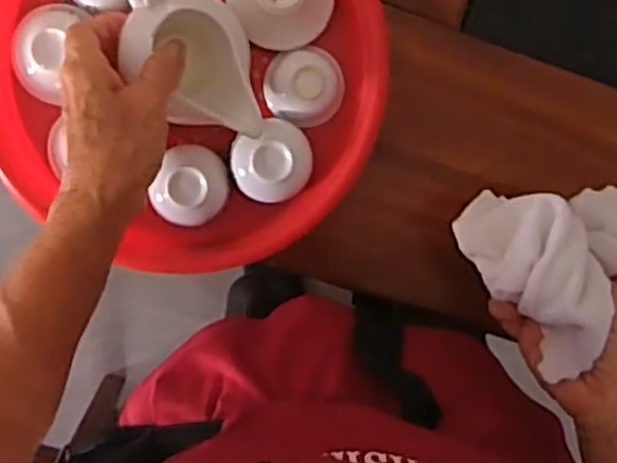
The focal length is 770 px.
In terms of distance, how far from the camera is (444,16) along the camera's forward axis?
1.697 feet

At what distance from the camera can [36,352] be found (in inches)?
14.59

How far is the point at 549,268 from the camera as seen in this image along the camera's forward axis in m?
0.410

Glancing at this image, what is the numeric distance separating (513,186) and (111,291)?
0.839 m

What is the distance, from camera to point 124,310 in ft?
4.075

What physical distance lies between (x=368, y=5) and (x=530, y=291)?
203 millimetres

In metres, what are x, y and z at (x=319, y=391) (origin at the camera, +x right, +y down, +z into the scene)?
(0.006, 0.088, 0.423)

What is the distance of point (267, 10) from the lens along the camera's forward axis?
1.537 feet

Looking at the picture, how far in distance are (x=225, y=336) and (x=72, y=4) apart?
0.231 metres

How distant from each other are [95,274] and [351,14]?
0.232 metres

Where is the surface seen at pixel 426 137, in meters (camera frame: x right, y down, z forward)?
(0.080, -0.064, 0.527)

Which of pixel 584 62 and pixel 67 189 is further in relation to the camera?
pixel 584 62

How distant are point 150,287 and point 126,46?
2.716 ft

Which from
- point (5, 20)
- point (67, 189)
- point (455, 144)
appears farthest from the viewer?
point (455, 144)

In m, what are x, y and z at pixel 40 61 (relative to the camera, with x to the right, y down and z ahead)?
(-0.164, -0.104, 0.473)

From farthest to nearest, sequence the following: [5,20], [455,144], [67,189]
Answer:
[455,144]
[5,20]
[67,189]

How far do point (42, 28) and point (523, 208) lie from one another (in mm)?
308

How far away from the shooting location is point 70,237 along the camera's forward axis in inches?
14.71

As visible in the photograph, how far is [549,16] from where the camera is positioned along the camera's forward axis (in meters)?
0.537

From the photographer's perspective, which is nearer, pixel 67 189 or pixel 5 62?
pixel 67 189

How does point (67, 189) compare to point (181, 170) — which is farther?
point (181, 170)

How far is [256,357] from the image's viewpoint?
45.7 cm

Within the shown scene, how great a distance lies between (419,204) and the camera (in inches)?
21.28
